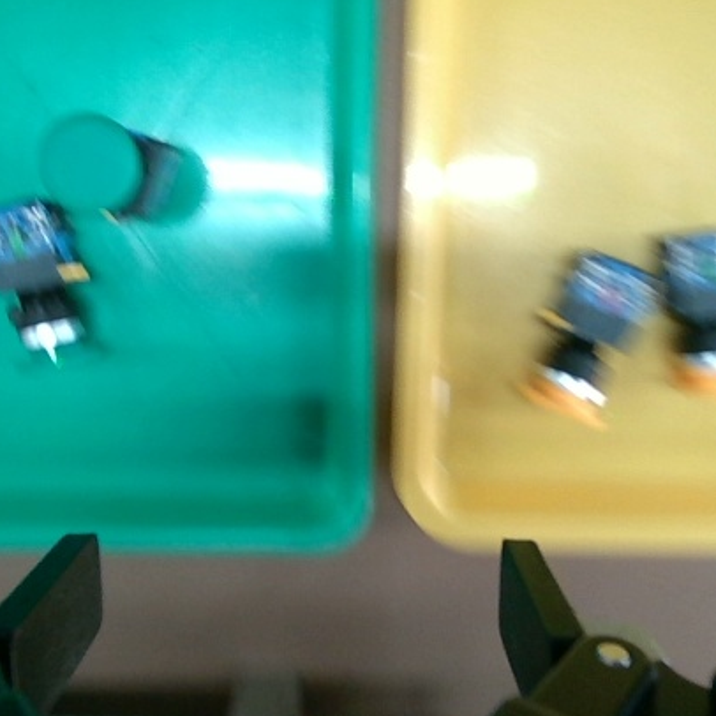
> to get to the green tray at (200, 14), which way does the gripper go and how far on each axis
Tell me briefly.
That's 60 mm left, 180 mm up and 184 mm forward.
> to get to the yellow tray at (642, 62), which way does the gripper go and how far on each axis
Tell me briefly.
That's 154 mm right, 158 mm up and 183 mm forward.
